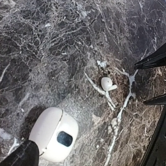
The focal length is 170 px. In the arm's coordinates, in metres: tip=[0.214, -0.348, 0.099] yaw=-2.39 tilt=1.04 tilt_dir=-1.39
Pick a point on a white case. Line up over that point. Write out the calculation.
White case: pixel (54, 134)
Spot straight below the gripper: (49, 140)
Gap right in the picture ≈ 0.005 m
Gap up in the picture ≈ 0.007 m
Picture right, in the arm's axes = (cos(yaw), sin(yaw)) = (cos(-2.39), sin(-2.39)) = (-0.731, -0.683)
Picture up, in the arm's axes = (-sin(yaw), cos(yaw)) = (0.683, -0.731)
Move = gap right × picture right + gap up × picture up = 0.005 × (-0.731, -0.683) + 0.007 × (0.683, -0.731) = (0.001, -0.009) m
New position = tip + move = (0.214, -0.348) + (0.001, -0.009) = (0.215, -0.357) m
Distance to move = √(0.001² + (-0.009)²) = 0.009 m
Lined up before the move (within 0.02 m)? 0.009 < 0.02, so yes
